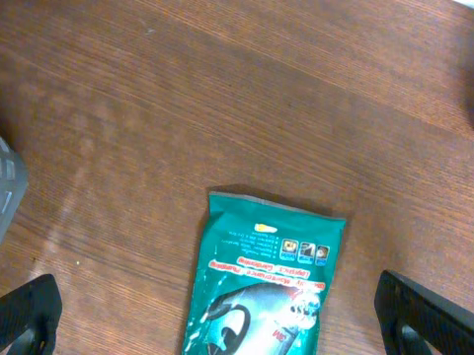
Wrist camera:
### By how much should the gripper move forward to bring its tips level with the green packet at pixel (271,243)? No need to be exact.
About 18 centimeters.

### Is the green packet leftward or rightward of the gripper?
Right.

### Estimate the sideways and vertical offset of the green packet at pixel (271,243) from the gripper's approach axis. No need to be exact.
Right by 5 centimeters / down by 12 centimeters.

